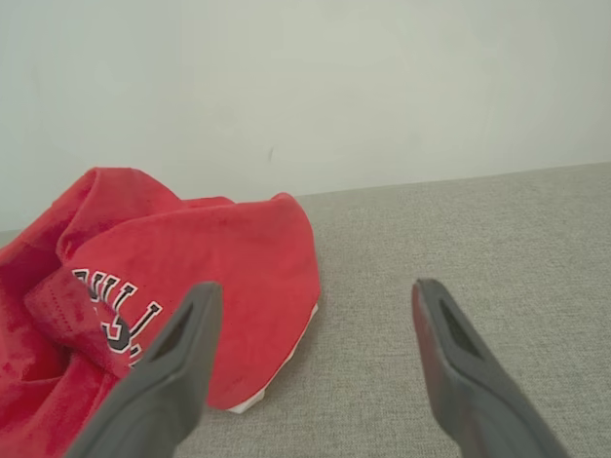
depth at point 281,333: 9 inches
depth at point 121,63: 24 inches
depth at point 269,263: 10 inches
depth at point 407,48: 22 inches
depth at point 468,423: 3 inches
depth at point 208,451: 8 inches
